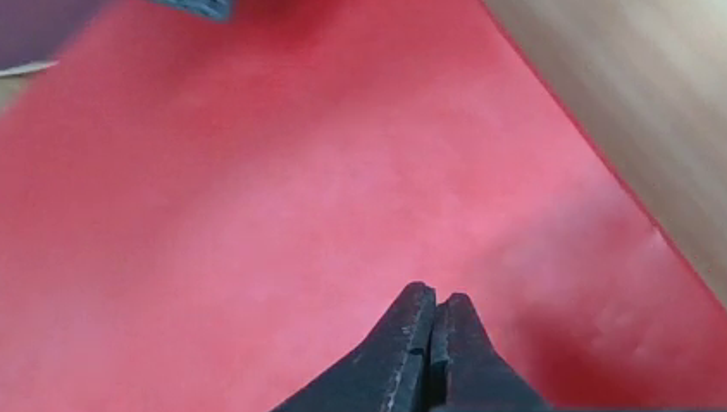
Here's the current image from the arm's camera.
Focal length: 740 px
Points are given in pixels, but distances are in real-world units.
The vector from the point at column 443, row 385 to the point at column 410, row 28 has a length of 126 millimetres.
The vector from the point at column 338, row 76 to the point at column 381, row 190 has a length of 36 millimetres.
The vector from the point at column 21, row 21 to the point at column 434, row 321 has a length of 308 millimetres.
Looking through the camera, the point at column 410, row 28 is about 199 millimetres away.
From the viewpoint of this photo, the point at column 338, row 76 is 207 millimetres away.
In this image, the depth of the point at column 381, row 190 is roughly 194 millimetres.
